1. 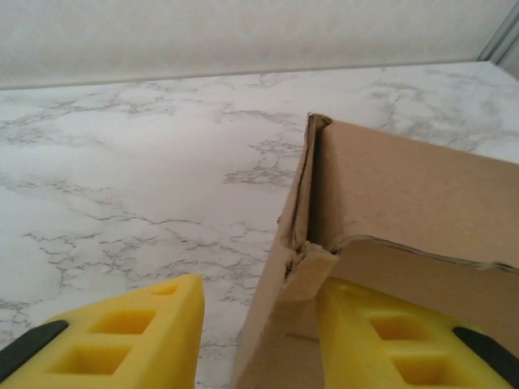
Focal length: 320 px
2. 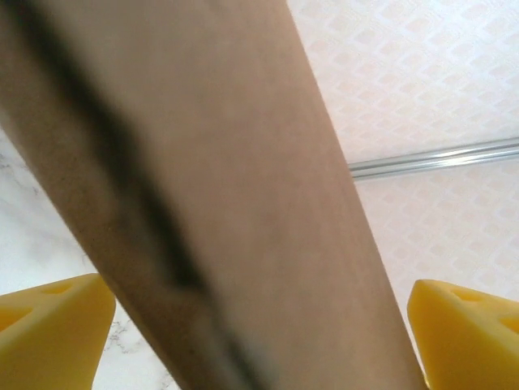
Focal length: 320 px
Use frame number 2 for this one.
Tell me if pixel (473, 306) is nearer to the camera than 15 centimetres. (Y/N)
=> Y
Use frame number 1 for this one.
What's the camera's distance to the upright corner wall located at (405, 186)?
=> It's about 7.9 centimetres away.
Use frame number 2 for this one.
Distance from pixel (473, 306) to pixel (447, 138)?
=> That's roughly 73.8 centimetres.
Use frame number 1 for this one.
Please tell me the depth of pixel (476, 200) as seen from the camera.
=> It's about 8.0 centimetres away.
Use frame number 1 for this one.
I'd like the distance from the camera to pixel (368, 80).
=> It's 45.0 centimetres away.
